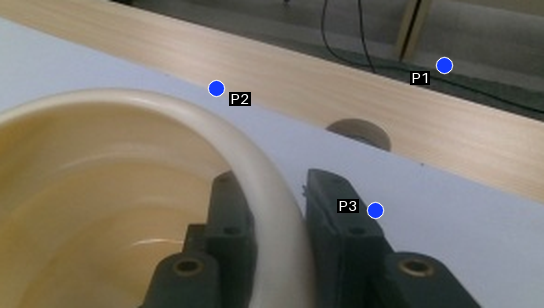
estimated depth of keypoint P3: 0.238 meters
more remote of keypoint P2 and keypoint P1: Keypoint P1
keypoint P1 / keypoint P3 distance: 1.392 meters
